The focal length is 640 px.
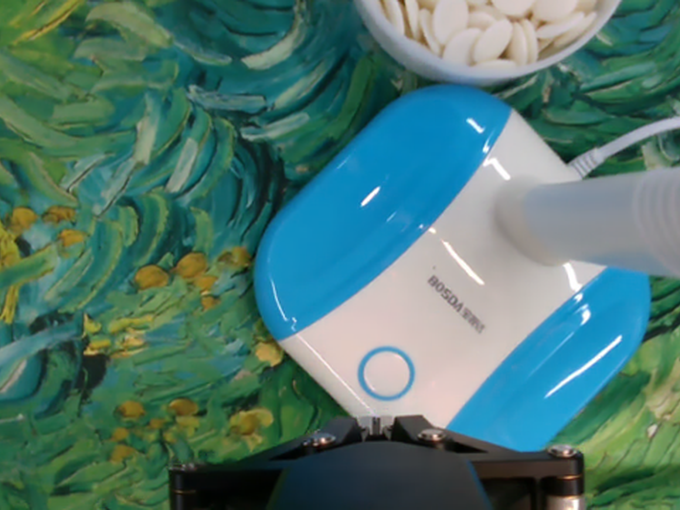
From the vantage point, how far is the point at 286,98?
12.43 inches

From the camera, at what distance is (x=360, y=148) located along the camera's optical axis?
300mm

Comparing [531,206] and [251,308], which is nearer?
[531,206]

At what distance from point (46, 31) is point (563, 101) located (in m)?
0.25

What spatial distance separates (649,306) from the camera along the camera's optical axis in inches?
12.29

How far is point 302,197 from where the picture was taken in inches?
11.99

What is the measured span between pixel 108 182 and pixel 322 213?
107 mm

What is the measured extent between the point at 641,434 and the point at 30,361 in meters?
0.32

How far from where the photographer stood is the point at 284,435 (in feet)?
1.09

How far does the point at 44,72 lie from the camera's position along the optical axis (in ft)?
1.03

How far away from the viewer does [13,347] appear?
0.33m

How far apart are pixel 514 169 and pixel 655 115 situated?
0.09 metres

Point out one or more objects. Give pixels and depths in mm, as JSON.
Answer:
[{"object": "white bowl", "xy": [410, 41], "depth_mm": 273}, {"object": "button", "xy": [386, 376], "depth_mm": 303}, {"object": "small desk lamp", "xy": [434, 269], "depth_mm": 298}]

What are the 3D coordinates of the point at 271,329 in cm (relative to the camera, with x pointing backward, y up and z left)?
(-30.8, -3.6, 3.3)

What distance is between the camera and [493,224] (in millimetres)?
295

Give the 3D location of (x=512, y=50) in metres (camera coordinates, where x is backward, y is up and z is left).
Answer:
(-0.278, 0.090, -0.075)

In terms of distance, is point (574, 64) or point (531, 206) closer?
point (531, 206)

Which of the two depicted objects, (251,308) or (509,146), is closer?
(509,146)
